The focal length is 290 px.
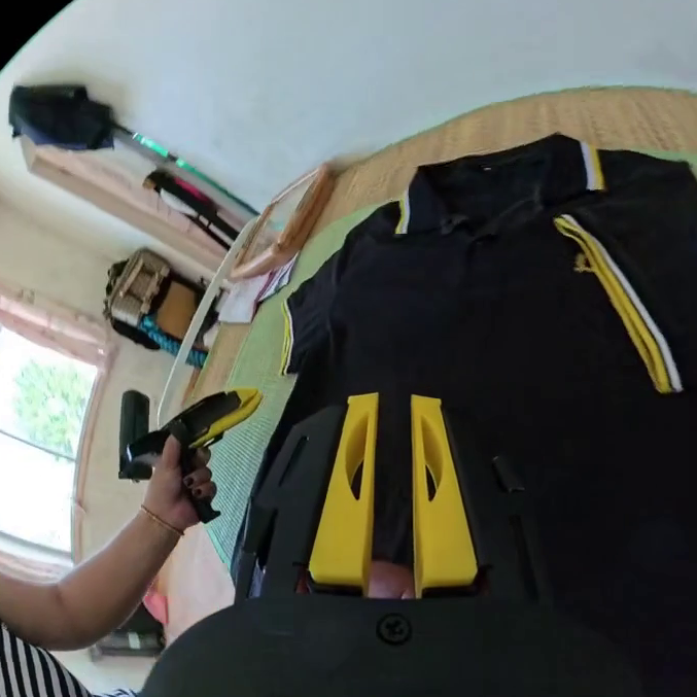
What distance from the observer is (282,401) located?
0.472 meters

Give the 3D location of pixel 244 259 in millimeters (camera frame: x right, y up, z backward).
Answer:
(-339, 293, -911)

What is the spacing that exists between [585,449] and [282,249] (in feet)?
2.339

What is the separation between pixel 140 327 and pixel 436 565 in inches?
107.47

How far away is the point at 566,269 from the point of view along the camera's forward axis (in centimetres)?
21.9

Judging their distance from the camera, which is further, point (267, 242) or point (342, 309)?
point (267, 242)

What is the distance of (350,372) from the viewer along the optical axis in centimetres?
37.1

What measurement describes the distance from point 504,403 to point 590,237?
19.0cm

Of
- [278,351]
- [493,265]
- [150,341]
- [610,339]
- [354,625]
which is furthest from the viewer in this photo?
[150,341]

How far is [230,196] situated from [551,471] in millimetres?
1349

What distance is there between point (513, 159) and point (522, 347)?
308 millimetres

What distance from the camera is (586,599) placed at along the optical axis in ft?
0.309

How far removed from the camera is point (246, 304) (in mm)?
808

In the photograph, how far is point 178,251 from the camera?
1.798 m

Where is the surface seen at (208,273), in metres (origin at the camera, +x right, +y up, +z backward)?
(-1.044, 0.585, -2.044)

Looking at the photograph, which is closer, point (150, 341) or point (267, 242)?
point (267, 242)

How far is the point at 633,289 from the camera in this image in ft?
0.540

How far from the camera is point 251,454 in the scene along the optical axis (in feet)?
1.562

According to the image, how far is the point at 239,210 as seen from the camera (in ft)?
3.771

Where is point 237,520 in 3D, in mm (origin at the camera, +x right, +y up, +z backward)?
(-205, -284, -425)

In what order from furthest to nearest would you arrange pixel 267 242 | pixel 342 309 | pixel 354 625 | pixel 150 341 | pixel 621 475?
pixel 150 341 → pixel 267 242 → pixel 342 309 → pixel 621 475 → pixel 354 625

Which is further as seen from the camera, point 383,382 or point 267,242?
point 267,242
